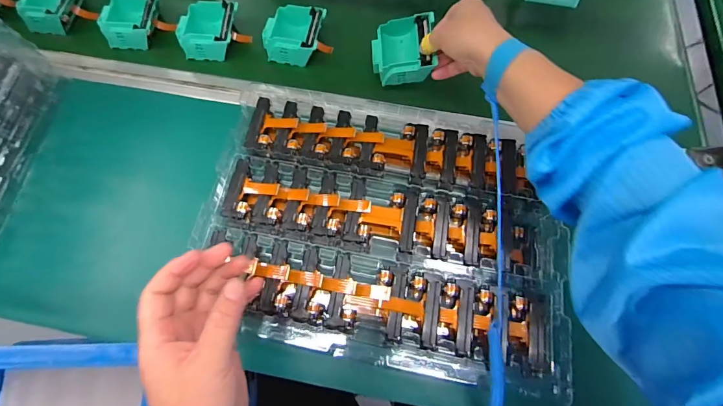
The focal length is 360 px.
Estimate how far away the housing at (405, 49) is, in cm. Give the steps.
Opposite edges: (404, 17), (404, 84)
Real size ≈ 8.7 cm
Size in the image = 84 - 17 = 67 px
Depth = focal length * real size / size in the image = 360 * 8.7 / 67 = 46.7 cm
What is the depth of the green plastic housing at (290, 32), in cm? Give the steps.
Opposite edges: (262, 43), (323, 43)
Real size ≈ 8.5 cm
Size in the image = 323 - 262 = 61 px
Depth = focal length * real size / size in the image = 360 * 8.5 / 61 = 50.2 cm
